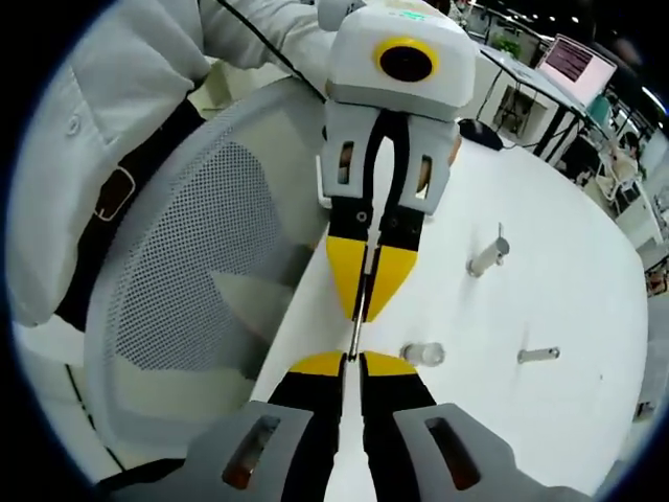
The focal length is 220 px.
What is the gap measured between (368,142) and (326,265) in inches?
6.06

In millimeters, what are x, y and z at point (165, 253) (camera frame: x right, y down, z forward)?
(-153, -2, 145)

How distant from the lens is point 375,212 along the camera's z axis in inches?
10.69

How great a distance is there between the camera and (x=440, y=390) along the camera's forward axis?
0.602ft

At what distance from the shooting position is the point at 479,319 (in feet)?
0.70

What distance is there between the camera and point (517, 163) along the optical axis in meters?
0.33

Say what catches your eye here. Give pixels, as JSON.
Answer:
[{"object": "cotter pin", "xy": [360, 320]}, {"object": "mesh chair", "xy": [198, 282]}]

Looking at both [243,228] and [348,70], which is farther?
[243,228]

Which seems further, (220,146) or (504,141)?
(504,141)

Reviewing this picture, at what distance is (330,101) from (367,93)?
2.6 centimetres

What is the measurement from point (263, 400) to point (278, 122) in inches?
11.50

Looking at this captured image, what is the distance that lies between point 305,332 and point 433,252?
0.555 feet

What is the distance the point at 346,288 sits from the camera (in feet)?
0.39

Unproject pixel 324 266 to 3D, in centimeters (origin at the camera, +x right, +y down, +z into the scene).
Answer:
(-2.2, 1.1, 24.4)

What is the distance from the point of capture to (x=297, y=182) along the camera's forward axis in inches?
9.95

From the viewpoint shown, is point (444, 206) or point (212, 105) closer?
point (444, 206)

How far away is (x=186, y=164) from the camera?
14.4 centimetres

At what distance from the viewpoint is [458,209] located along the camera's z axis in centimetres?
27.4
